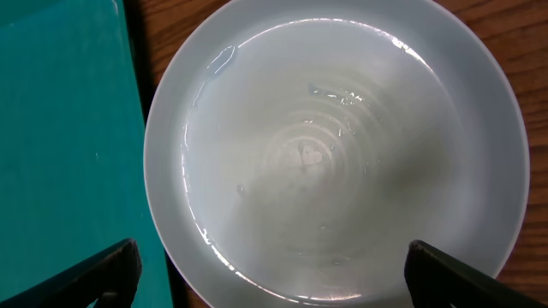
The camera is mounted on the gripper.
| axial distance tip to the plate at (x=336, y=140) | 2.8 inches. |
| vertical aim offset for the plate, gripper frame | 0.5 inches up. |
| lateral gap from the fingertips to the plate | 1.4 inches to the right. |
